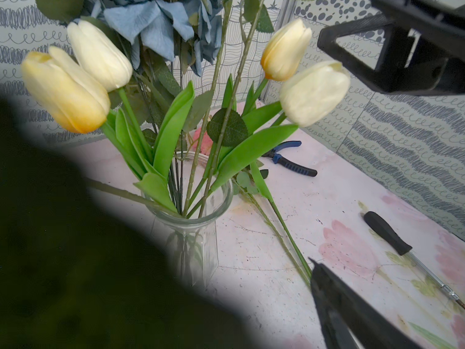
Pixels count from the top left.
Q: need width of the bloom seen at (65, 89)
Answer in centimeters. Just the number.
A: 2.8
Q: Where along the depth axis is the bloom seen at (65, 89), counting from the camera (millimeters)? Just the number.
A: 105
